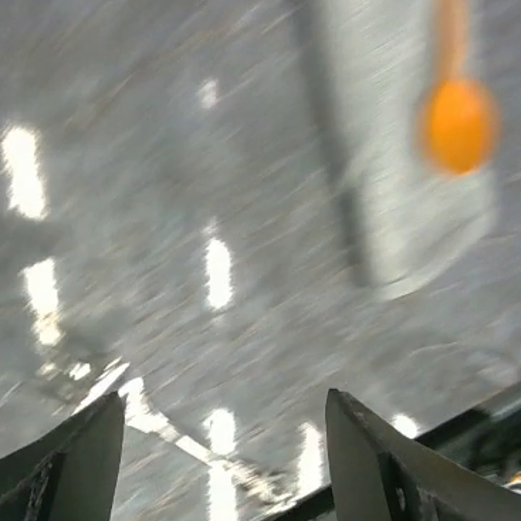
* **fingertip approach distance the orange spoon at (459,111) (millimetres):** 169
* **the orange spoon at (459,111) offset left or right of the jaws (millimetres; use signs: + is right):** 111
